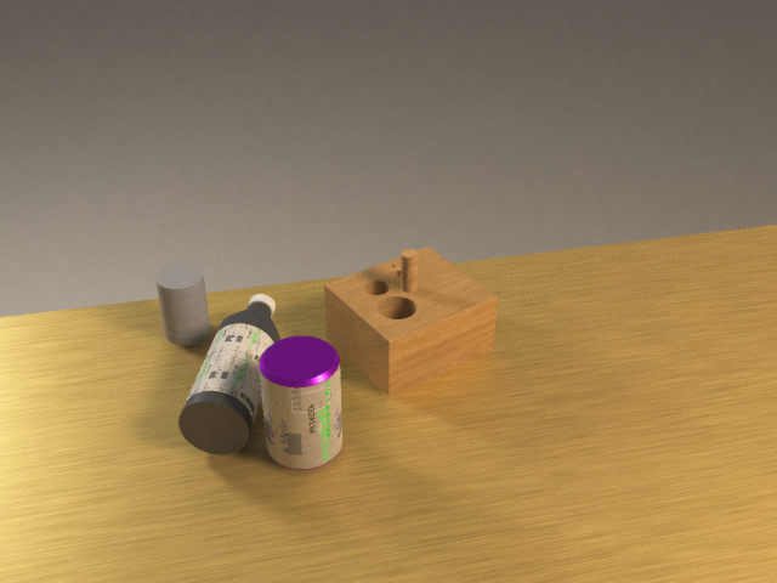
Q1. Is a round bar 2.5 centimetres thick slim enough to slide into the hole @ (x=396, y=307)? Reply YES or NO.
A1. YES.

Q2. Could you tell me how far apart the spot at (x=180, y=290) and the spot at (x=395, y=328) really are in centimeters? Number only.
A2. 24.0

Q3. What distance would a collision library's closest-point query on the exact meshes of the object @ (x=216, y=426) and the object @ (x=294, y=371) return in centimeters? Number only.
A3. 1.1

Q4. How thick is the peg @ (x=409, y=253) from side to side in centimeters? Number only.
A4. 1.8

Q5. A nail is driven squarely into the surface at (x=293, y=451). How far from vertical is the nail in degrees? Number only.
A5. 90

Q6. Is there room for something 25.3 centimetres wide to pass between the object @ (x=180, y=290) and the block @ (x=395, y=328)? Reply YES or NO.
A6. NO.

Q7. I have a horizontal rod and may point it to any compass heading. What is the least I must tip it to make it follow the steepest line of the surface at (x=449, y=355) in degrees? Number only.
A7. 90

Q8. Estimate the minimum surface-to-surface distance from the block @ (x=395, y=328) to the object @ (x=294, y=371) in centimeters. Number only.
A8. 7.3

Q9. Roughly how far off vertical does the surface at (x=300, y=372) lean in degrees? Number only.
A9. 90

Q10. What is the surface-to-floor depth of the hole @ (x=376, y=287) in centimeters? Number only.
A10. 1.6

